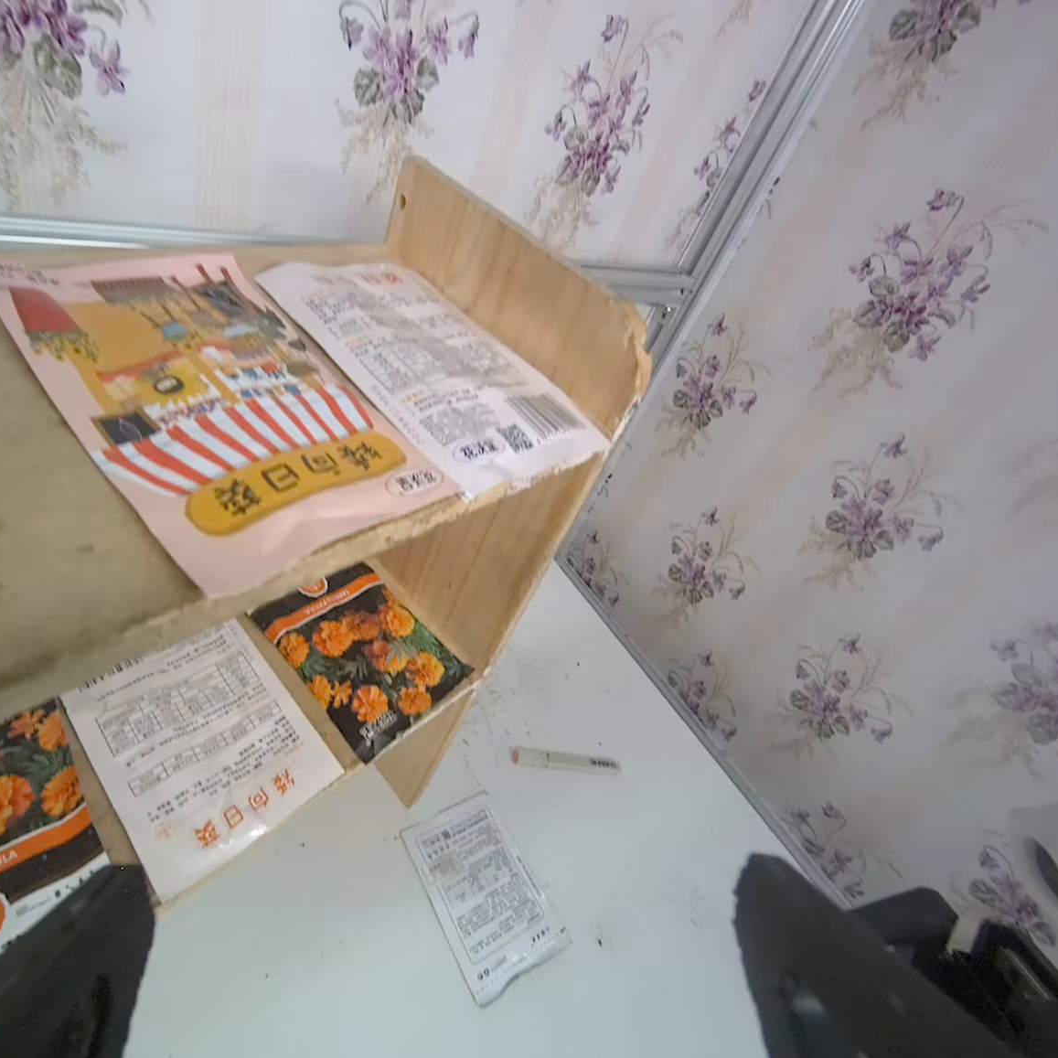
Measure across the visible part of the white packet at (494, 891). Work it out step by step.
Physical span ≈ 9.9 cm
Endpoints: (439, 920), (530, 874)
Span in the image = sqrt((530 - 439)^2 + (920 - 874)^2) = 102 px
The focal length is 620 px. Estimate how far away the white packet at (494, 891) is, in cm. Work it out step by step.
Depth = focal length * physical span / span in the image = 620 * 9.9 / 102 = 60.2 cm
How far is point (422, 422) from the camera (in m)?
0.271
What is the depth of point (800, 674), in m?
0.761
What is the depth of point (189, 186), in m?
0.434
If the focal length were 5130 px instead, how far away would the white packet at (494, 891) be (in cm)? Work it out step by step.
Depth = focal length * physical span / span in the image = 5130 * 9.9 / 102 = 497.9 cm
